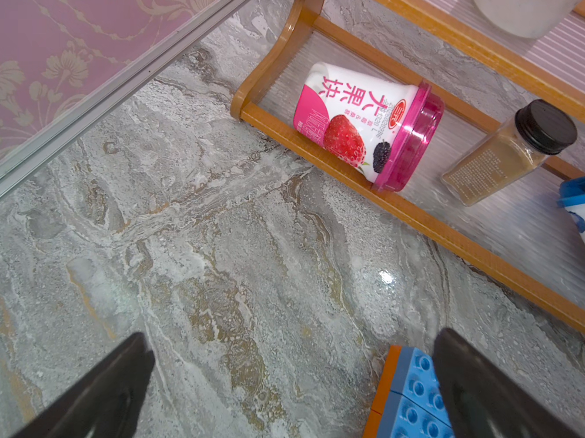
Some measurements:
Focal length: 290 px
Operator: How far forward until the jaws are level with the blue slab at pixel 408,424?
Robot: 4.3 cm.
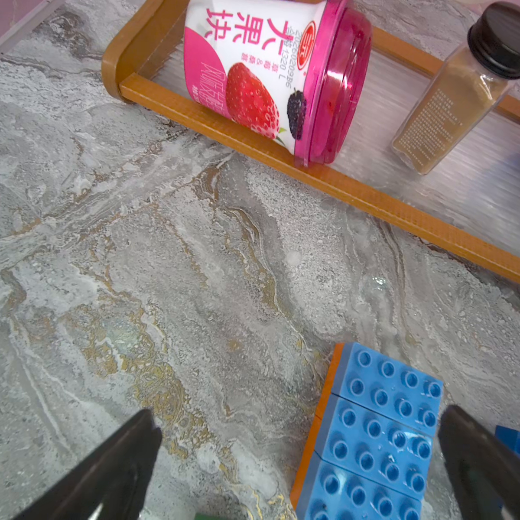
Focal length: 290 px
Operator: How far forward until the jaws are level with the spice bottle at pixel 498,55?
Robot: 13.6 cm.
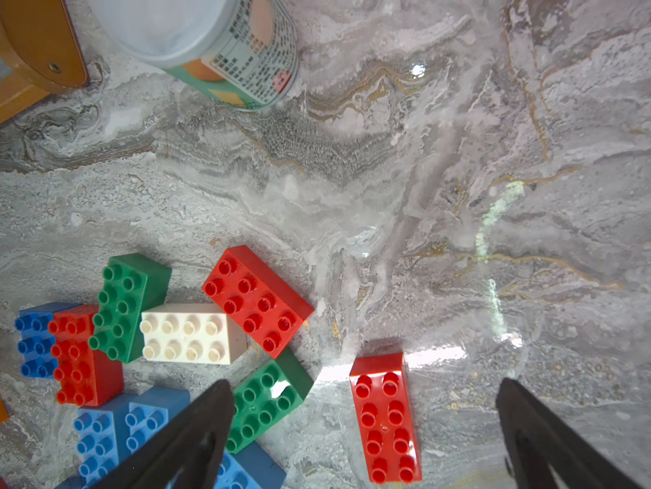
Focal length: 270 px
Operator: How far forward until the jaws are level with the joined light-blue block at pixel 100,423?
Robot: 5.7 cm.
